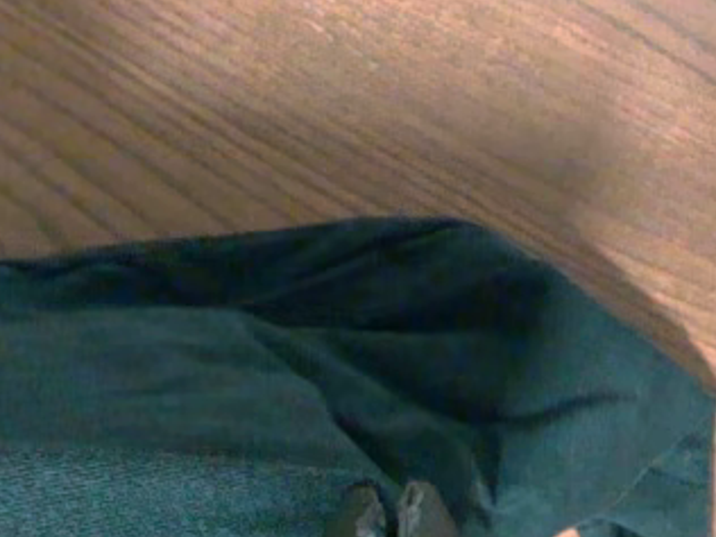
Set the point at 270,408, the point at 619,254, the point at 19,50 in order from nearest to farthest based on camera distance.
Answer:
the point at 270,408 < the point at 619,254 < the point at 19,50

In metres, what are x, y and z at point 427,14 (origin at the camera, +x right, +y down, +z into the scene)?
(0.028, -0.101, 0.292)

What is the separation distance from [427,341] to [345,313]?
3.3cm

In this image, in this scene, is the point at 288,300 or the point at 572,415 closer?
the point at 572,415

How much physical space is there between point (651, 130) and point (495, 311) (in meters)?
0.095

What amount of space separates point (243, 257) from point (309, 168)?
0.043 metres

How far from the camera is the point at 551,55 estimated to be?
0.942 ft

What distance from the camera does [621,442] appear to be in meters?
0.259

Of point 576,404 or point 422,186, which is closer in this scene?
point 576,404

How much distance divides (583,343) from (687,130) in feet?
0.312

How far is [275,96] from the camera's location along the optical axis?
29.5cm

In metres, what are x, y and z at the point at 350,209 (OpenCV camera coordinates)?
(-0.003, -0.023, 0.291)

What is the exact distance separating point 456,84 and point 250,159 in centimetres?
8.7

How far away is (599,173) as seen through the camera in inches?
11.17

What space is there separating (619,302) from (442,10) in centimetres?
13.5

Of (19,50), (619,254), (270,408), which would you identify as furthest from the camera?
(19,50)

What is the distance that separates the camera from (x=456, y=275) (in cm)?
28.0

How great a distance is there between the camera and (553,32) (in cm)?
28.7

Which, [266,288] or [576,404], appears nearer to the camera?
[576,404]

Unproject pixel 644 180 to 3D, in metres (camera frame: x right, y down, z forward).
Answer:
(0.112, -0.035, 0.282)

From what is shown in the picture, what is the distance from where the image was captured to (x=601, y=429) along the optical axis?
25.7 centimetres

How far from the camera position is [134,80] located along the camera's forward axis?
30.0 centimetres

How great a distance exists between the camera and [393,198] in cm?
29.0
